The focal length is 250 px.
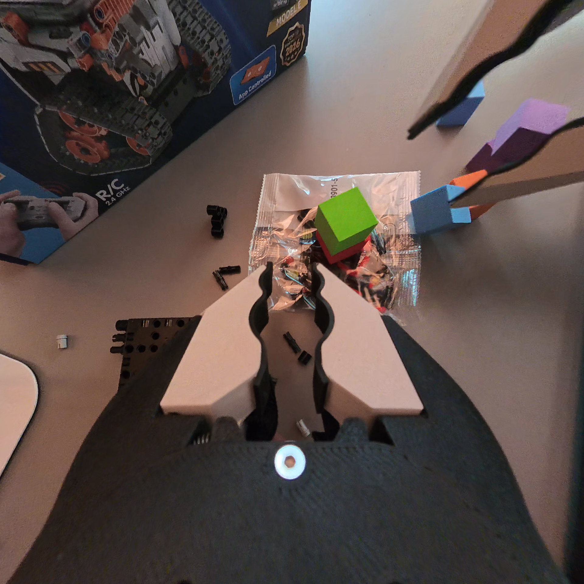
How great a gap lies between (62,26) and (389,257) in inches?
8.75

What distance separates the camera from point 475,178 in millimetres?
175

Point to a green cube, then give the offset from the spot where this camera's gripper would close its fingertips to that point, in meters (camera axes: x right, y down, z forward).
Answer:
(346, 218), offset (0.030, -0.026, -0.014)

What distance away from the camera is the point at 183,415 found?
0.204 ft

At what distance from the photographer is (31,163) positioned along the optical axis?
0.493 ft

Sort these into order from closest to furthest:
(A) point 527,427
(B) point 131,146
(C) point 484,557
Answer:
(C) point 484,557 < (A) point 527,427 < (B) point 131,146

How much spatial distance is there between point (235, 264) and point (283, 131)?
13.3cm

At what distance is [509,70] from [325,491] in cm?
35.8

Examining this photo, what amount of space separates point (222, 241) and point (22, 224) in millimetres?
135

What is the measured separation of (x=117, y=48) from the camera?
139mm

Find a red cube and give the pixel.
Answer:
(341, 254)

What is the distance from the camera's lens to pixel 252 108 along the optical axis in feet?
0.76

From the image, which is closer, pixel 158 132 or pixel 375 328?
pixel 375 328

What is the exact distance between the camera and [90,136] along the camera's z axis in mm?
161

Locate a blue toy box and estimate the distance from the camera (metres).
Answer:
(126,95), 0.159 metres

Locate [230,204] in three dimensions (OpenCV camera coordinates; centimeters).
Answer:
(-5.3, -7.5, 20.9)

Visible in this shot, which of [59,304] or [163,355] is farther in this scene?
[59,304]

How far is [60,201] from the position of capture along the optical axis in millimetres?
179

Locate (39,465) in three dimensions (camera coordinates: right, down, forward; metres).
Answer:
(-0.174, 0.119, 0.168)

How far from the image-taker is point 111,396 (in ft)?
0.58
